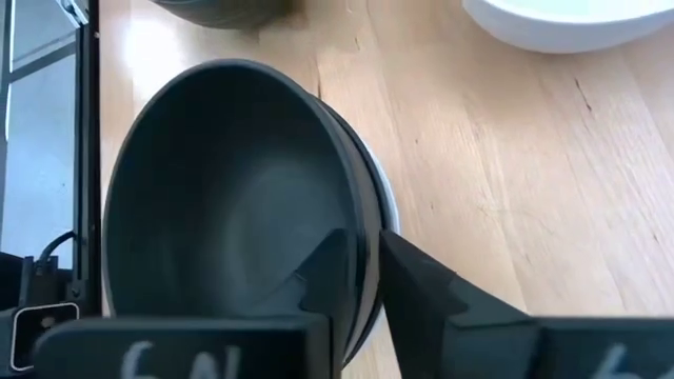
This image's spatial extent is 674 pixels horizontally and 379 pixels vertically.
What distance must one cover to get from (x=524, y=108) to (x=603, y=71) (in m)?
0.047

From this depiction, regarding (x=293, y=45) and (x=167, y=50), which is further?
(x=167, y=50)

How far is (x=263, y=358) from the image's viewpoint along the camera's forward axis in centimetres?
3.5

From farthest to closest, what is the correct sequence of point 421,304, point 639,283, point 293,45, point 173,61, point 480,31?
point 173,61 > point 293,45 > point 480,31 > point 639,283 > point 421,304

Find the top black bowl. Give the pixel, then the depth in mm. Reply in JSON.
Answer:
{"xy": [228, 200], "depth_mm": 171}

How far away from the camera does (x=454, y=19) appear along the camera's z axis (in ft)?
0.762

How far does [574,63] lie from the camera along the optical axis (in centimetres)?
20.3

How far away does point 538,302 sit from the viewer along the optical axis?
0.189 metres

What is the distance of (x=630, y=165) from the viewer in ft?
0.609

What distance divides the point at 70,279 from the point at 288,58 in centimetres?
26.8

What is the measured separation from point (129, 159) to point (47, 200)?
264 millimetres

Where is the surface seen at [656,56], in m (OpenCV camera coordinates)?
(0.181, -0.074, 0.190)

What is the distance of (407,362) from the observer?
0.267 ft

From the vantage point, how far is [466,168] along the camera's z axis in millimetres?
213

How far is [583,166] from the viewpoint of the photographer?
7.57 inches

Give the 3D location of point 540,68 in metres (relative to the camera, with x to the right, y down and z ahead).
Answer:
(0.127, -0.074, 0.209)

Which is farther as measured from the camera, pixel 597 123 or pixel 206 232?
pixel 597 123

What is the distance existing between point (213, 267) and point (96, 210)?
0.727ft
